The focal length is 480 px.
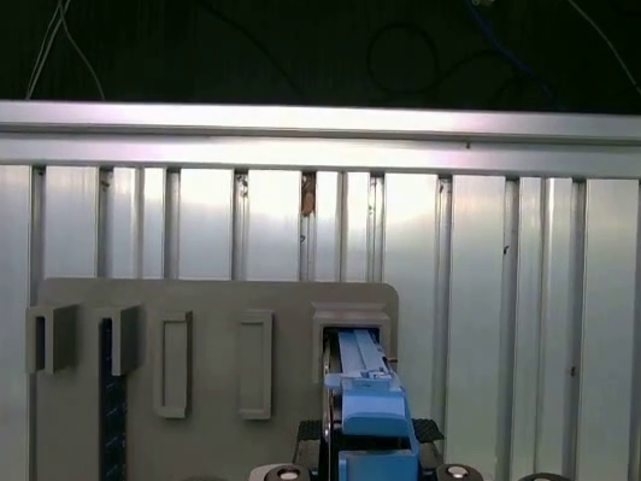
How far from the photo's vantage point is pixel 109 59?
3.701ft

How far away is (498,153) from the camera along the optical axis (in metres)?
0.28

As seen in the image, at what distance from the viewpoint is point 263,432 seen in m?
0.27

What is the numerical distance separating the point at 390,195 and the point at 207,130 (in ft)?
0.37

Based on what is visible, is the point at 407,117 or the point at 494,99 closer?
the point at 407,117

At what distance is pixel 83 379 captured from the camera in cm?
27.4

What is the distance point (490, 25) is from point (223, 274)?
1.05m

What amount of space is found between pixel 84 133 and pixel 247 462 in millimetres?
214

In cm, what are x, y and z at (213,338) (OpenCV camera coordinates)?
(-6.0, 5.6, 27.1)

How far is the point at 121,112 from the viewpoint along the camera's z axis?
0.935ft

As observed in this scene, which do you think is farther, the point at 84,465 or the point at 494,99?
the point at 494,99

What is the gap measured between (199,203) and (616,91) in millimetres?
1139

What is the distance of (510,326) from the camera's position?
0.915 feet

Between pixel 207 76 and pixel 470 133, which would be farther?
pixel 207 76

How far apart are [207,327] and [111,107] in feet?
0.46

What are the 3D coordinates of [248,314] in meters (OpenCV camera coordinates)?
(-0.040, 0.041, 0.265)

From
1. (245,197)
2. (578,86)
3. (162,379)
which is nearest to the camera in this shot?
(162,379)

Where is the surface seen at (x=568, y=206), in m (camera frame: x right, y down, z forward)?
(0.146, -0.020, 0.277)

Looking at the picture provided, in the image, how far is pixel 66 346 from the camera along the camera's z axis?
26.5 cm

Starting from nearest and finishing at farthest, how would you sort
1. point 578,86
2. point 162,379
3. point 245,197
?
point 162,379
point 245,197
point 578,86

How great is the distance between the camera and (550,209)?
0.28m

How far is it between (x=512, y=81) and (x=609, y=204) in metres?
0.92

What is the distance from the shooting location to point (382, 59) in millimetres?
1097
